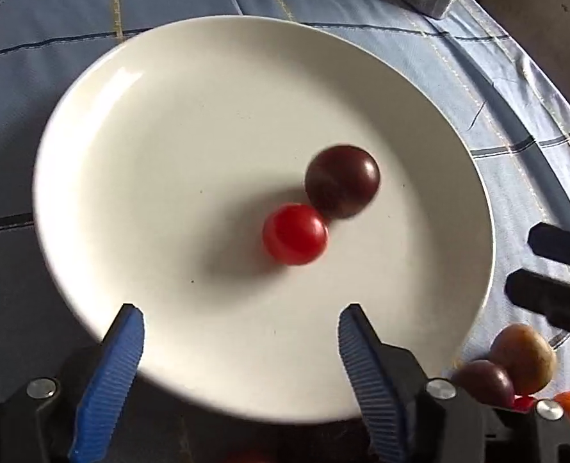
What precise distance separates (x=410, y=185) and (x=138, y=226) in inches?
6.69

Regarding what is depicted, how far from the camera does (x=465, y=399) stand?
0.07 m

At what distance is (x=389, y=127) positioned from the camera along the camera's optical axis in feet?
0.87

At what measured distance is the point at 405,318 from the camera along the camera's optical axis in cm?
19.8

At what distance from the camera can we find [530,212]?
287 mm

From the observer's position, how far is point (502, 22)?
4.262 feet

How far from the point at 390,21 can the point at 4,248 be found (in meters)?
0.41

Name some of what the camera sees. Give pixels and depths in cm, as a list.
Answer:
- red cherry tomato (296, 234): 17.8 cm
- brown-yellow fruit (523, 358): 17.9 cm
- white plate (181, 112): 22.8 cm
- dark purple plum (342, 180): 19.5 cm

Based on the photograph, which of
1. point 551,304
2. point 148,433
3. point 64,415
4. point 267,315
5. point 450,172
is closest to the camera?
point 64,415

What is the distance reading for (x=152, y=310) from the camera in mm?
167

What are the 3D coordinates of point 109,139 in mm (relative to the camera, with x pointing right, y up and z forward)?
(-98, 51, 200)

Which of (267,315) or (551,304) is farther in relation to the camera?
(267,315)

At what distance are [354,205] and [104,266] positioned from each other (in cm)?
12.7

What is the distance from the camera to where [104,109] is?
7.91 inches

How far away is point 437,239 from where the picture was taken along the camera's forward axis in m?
0.23

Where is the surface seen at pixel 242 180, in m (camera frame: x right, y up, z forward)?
(-0.024, 0.028, 0.217)

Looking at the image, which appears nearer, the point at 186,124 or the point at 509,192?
the point at 186,124

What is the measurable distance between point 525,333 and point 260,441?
15.3 centimetres
